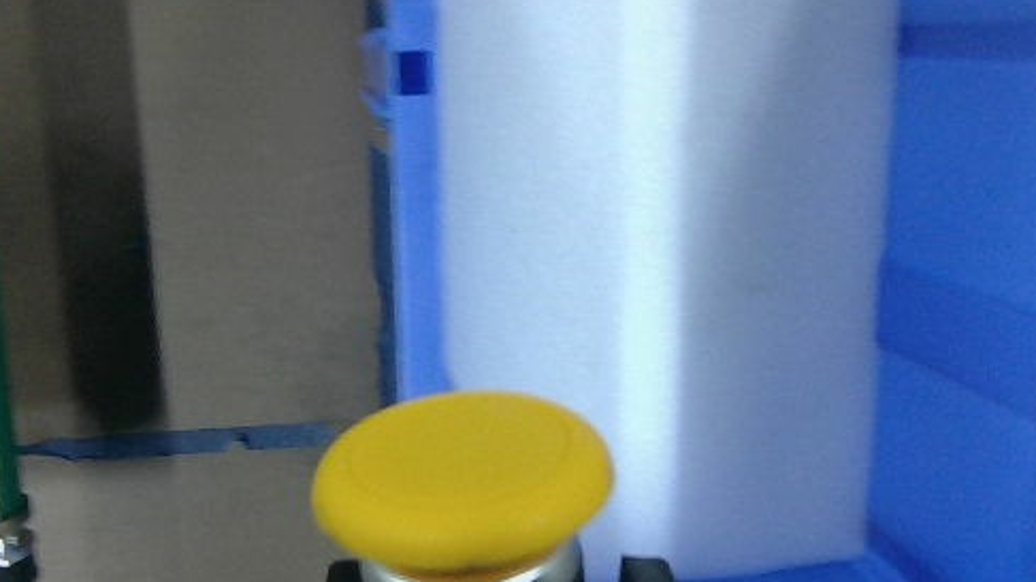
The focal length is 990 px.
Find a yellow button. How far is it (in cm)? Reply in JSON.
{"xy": [465, 487], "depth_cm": 14.3}
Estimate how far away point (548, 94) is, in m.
0.344
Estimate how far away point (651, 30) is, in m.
0.343
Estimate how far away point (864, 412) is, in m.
0.378
